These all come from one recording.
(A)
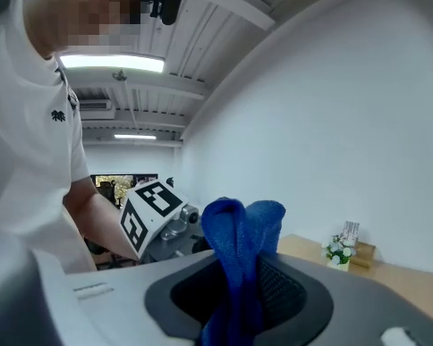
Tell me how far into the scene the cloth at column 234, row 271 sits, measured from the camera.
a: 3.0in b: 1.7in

a

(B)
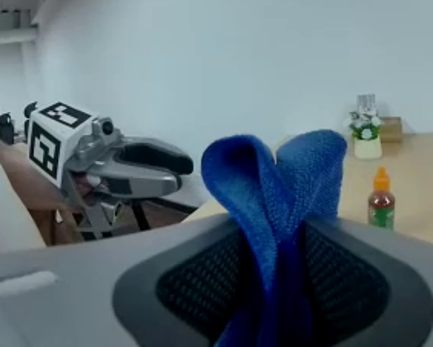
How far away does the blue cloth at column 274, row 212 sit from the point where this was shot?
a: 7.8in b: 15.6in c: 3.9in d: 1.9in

c

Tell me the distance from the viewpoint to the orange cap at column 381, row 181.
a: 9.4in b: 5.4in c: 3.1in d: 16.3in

d

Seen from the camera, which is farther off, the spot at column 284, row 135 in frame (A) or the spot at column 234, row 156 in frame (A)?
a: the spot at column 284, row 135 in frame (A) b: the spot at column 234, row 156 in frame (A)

b

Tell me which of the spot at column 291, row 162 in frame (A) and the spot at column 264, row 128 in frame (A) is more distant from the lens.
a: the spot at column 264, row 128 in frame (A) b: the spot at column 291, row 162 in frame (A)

a

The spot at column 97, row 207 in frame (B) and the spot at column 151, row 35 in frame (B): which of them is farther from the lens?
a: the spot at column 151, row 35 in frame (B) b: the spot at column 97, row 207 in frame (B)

a

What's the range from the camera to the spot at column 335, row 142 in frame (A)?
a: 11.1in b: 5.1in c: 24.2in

c

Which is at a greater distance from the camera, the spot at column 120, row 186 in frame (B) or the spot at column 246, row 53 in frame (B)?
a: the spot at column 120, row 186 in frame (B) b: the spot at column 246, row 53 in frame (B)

b

